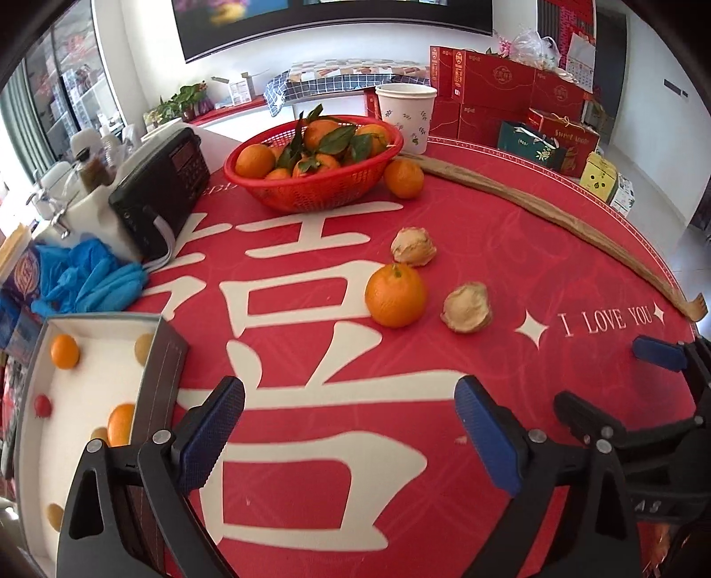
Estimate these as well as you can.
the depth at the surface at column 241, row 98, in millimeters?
1167 millimeters
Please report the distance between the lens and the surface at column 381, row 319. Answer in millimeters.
151 millimeters
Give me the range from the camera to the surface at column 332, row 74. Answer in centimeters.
99.8 centimeters
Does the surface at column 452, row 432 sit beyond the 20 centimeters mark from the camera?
no
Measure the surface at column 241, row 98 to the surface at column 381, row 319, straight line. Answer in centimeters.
170.2 centimeters
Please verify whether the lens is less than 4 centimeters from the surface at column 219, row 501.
no
